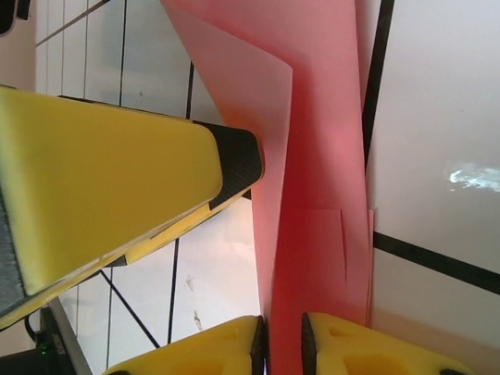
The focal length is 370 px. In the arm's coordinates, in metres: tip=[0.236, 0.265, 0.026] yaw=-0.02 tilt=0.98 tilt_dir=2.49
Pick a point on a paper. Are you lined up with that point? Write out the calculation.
Paper: pixel (268, 39)
Where the gripper would land if it went straight down: (331, 319)
Offset right in the image ≈ -0.012 m
Offset up in the image ≈ 0.084 m
Image right, in the arm's axes = (cos(yaw), sin(yaw)) = (cos(-0.02), sin(-0.02)) = (1.000, -0.020)
Image up, in the arm's axes = (-sin(yaw), cos(yaw)) = (0.020, 1.000)
Move = offset right * image right + offset up * image up = -0.012 * (1.000, -0.020) + 0.084 * (0.020, 1.000) = (-0.010, 0.084) m
Target = tip + move = (0.236, 0.265) + (-0.010, 0.084) = (0.226, 0.349) m
Length of the move = sqrt((-0.010)^2 + 0.084^2) = 0.085 m
Lined up (within 0.02 m)? 0.085 >= 0.02, so no
